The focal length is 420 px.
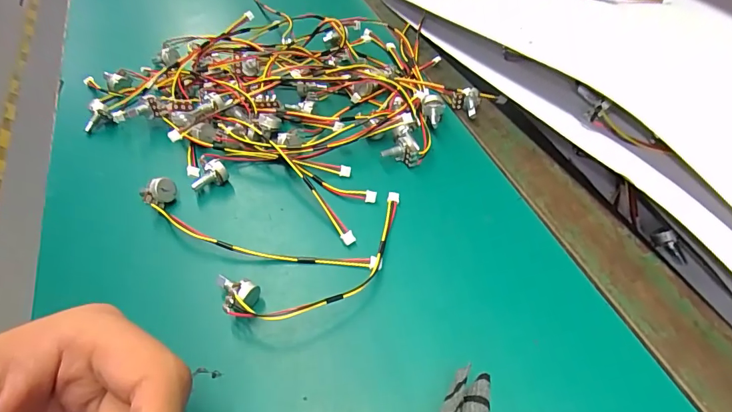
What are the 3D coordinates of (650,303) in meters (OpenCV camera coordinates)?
(0.156, 0.054, 0.230)

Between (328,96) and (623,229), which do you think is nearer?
(623,229)

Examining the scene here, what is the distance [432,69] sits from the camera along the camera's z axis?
0.374 m

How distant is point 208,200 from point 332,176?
3.49 inches

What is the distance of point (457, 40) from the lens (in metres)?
0.379

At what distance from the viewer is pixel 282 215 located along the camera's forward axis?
0.915ft

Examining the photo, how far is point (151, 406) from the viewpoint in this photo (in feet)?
0.431

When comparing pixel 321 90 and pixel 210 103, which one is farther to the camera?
pixel 321 90

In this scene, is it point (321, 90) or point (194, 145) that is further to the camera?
point (321, 90)

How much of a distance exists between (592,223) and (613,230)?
0.042 feet

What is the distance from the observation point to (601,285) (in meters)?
0.239

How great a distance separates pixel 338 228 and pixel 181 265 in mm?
101

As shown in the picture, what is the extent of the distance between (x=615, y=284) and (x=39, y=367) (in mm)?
271

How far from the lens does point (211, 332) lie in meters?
0.232

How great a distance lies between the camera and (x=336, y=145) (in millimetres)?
299

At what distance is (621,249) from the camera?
0.252 metres

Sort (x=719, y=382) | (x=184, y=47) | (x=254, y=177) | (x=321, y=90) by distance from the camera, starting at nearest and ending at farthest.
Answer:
1. (x=719, y=382)
2. (x=254, y=177)
3. (x=321, y=90)
4. (x=184, y=47)

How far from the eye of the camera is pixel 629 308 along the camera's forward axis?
0.752ft

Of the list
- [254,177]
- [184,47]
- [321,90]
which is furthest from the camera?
[184,47]

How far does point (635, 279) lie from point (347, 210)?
0.175m

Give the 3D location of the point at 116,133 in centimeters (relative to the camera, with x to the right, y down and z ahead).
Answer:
(-20.1, -5.9, 34.1)

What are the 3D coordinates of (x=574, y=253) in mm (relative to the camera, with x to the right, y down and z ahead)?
(126, 29, 253)

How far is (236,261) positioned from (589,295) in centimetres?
20.9
